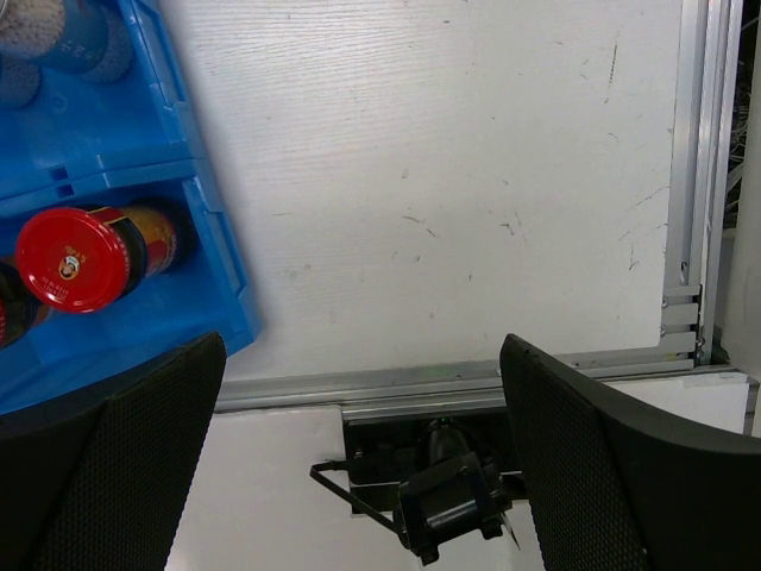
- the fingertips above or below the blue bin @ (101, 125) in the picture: below
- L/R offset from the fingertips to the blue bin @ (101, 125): left 232 millimeters
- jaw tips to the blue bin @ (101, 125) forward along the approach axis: 273 millimeters
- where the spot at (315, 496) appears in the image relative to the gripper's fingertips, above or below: below
